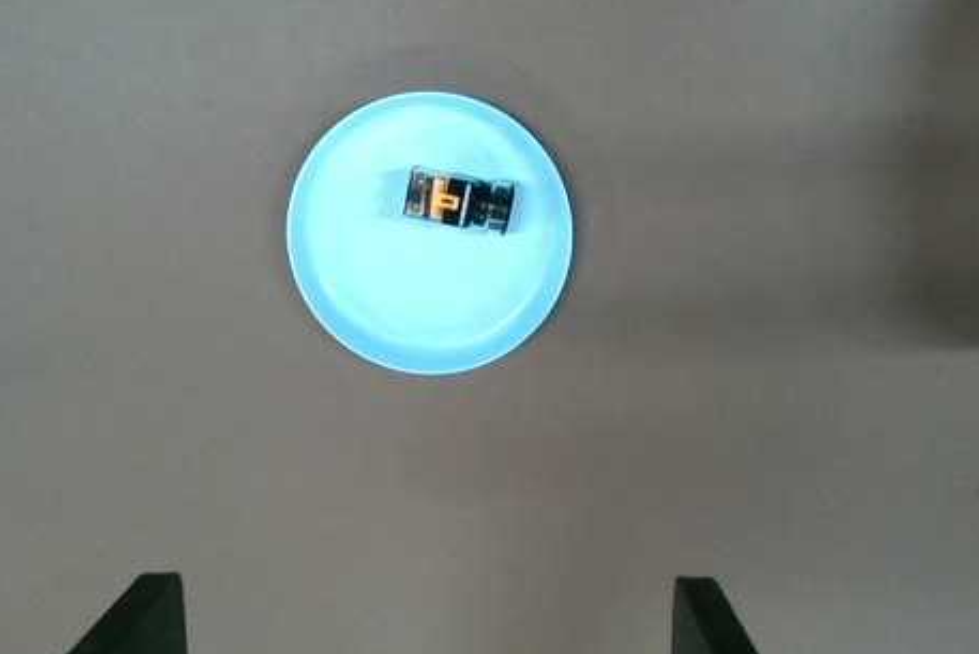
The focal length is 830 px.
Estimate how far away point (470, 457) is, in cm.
59.7
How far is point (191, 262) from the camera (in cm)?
56.3
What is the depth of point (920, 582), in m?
0.617
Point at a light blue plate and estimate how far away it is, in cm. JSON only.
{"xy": [423, 299], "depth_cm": 56.3}
